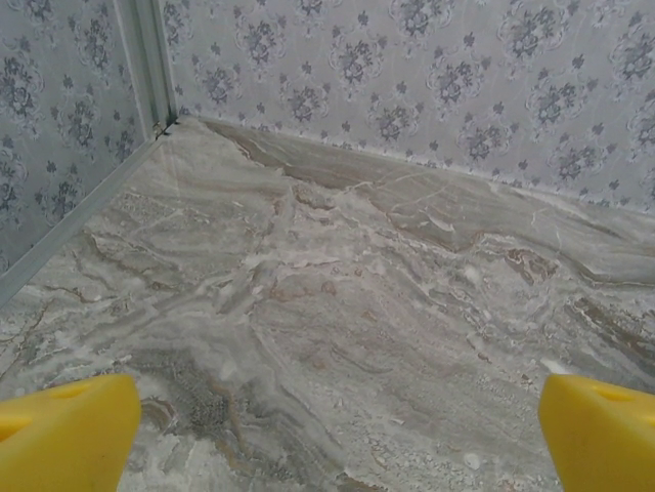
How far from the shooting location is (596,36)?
15.59 inches

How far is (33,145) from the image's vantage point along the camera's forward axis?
1.245 feet

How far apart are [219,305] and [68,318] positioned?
0.110 metres

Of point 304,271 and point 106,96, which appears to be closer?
point 304,271

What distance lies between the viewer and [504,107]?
1.508 feet

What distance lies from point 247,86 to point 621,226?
1.613 feet

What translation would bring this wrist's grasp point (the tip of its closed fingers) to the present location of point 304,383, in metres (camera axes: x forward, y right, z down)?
(0.192, -0.017, 0.063)

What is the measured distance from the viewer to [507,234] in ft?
1.417

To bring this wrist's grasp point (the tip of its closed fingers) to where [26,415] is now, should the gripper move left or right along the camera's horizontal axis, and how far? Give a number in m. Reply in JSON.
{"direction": "left", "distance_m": 0.056}

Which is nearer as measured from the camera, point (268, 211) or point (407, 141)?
point (268, 211)

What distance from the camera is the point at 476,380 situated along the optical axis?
0.305 m

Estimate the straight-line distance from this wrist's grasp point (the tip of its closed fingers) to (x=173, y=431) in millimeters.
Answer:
204

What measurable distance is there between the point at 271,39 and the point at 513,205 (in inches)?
13.72

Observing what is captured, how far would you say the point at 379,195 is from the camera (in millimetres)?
453

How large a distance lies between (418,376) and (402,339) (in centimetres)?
3.2

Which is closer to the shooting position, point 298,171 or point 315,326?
point 315,326

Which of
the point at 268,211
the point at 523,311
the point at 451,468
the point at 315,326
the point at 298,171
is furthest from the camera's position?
the point at 298,171

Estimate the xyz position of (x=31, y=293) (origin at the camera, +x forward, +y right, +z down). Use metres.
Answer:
(0.307, -0.227, 0.037)

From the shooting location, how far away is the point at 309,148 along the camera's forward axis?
50.2cm

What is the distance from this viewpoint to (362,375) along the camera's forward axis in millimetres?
296

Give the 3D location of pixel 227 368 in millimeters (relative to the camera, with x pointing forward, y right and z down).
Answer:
(286, -70, 87)

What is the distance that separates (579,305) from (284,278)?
0.276 meters

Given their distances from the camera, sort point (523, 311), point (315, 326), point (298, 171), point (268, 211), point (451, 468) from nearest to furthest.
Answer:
1. point (451, 468)
2. point (315, 326)
3. point (523, 311)
4. point (268, 211)
5. point (298, 171)

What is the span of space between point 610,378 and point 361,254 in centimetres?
22.7

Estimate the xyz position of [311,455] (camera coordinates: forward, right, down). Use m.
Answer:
(0.253, -0.009, 0.132)

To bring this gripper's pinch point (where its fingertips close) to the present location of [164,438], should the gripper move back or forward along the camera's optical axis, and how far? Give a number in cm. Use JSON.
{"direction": "forward", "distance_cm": 15.5}

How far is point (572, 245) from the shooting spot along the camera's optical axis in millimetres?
433
